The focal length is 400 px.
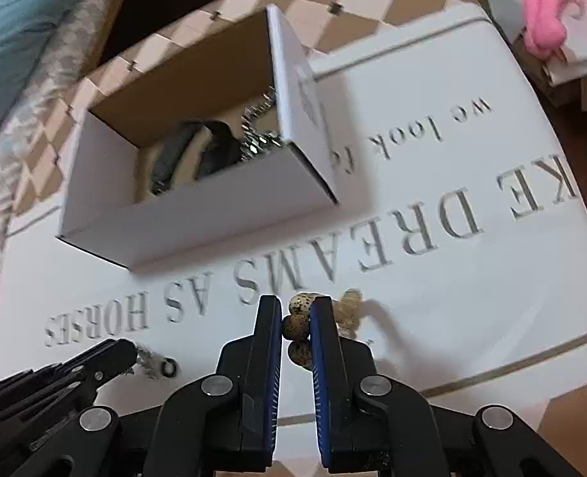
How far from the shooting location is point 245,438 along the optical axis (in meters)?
0.067

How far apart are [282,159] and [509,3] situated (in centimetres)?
63.3

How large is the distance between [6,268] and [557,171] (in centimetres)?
55.4

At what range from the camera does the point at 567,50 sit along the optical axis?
0.423m

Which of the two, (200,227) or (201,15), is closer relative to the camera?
(200,227)

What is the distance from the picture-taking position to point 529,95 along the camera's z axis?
208mm

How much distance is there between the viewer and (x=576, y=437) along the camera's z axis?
0.140 m

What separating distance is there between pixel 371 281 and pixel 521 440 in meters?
0.160

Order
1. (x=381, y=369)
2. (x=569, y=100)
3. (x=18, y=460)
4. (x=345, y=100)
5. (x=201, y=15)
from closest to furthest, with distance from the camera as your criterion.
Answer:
(x=18, y=460), (x=381, y=369), (x=345, y=100), (x=201, y=15), (x=569, y=100)

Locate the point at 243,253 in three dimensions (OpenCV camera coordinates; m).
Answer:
(-0.033, 0.010, 0.257)

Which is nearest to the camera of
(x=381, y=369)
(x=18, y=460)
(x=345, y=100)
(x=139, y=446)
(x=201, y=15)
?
(x=139, y=446)

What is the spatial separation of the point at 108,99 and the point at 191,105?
7.0 centimetres

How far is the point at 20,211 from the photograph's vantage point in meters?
0.422

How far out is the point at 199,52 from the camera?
253 mm

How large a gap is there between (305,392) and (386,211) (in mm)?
113

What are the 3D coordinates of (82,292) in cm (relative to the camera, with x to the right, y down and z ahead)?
(-18.6, 5.1, 31.3)

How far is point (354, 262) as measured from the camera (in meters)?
0.223

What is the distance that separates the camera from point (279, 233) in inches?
9.84

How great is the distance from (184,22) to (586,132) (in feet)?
2.324

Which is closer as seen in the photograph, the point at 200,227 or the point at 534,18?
the point at 200,227

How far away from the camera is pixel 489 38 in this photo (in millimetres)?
231

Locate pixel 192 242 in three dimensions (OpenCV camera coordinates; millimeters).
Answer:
(-69, 3, 264)

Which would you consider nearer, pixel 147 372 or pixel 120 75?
pixel 147 372
